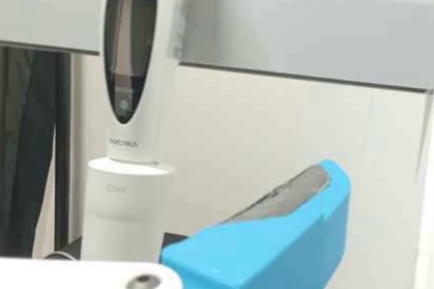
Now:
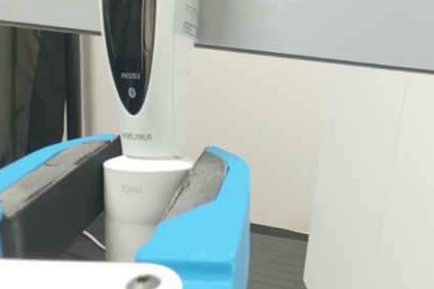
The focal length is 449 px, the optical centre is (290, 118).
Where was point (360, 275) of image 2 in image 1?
[333, 286]
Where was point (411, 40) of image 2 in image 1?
[355, 57]
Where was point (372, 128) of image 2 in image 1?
[343, 145]
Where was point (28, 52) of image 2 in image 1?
[20, 77]
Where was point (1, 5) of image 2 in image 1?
out of view
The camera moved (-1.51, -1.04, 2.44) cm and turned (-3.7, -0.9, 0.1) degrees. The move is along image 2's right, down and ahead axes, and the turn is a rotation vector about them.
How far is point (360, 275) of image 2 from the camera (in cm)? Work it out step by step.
Same point in image 1: (333, 286)
Lens distortion: small
Corrected for the turn = (333, 286) rotated by (3.7, 0.9, -0.1) degrees = (339, 254)
Disparity in x = 339 - 360 = -21 px
Pixels from centre = 339 - 290 = 49 px
Depth = (focal length * move right - pixels from centre * move ahead) / disparity = (449 * (-1.51) - 49 * 2.44) / (-21) = (-677.99 - 119.56) / (-21) = -797.55 / (-21) = 38.0 cm
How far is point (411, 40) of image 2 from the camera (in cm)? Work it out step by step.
Same point in image 1: (355, 57)
Lens distortion: small
Corrected for the turn = (355, 57) rotated by (3.7, 0.9, -0.1) degrees = (363, 27)
Disparity in x = 363 - 411 = -48 px
Pixels from centre = 363 - 290 = 73 px
Depth = (focal length * move right - pixels from centre * move ahead) / disparity = (449 * (-1.51) - 73 * 2.44) / (-48) = (-677.99 - 178.12) / (-48) = -856.11 / (-48) = 17.8 cm
